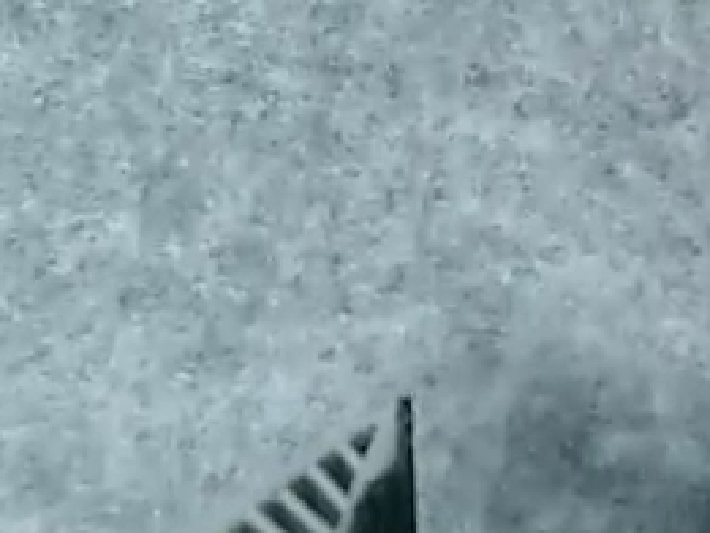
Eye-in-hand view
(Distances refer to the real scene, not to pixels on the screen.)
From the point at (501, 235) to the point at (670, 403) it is 1 inch.
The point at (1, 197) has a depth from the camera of 6 inches.
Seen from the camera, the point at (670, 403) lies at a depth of 5 inches.
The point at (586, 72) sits 6 inches from the camera.
